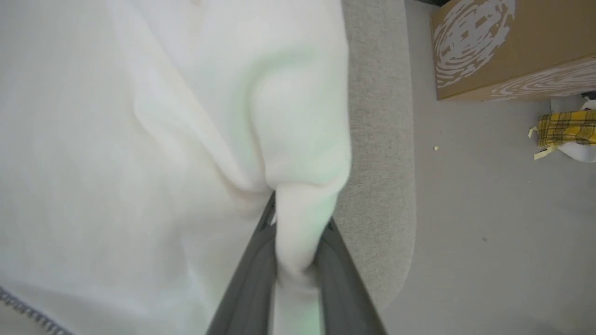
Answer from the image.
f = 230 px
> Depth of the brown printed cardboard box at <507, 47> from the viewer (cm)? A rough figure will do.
~47 centimeters.
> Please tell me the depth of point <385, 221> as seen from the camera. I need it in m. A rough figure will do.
~0.16 meters.
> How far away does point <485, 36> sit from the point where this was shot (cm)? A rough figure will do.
~51 centimeters.
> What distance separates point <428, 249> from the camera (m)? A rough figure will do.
~0.64 meters.
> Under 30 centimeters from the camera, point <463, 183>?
No.
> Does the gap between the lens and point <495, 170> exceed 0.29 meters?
Yes.
